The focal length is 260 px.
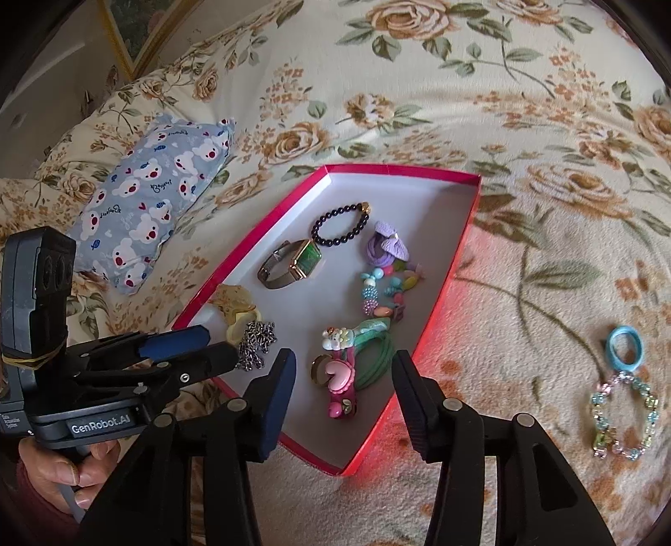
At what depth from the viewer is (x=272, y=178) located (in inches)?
19.51

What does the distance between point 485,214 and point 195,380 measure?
283mm

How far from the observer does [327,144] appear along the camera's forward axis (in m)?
0.49

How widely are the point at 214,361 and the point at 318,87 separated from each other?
1.842 feet

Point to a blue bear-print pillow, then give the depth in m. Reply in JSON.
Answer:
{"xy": [151, 197], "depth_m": 0.484}

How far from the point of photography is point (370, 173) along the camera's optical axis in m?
0.31

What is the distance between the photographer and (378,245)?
0.740ft

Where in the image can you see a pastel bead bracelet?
(622,416)

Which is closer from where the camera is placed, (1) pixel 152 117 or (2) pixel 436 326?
(2) pixel 436 326

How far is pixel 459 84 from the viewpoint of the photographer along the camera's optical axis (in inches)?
13.79

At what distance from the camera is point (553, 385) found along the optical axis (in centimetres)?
10.3

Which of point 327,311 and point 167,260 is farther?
point 167,260

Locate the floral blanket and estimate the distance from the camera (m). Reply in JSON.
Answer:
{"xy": [525, 125], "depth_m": 0.304}

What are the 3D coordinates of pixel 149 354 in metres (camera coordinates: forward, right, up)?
(0.147, -0.137, -0.057)

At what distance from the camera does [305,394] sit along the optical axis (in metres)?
0.17

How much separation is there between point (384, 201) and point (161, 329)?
0.35m

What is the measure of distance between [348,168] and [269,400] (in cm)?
31.0

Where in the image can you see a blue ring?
[626, 340]

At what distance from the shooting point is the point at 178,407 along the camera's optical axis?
21.7 cm

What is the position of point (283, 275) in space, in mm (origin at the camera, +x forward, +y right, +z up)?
(233, -47, -2)

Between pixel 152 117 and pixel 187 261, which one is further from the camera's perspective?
pixel 152 117
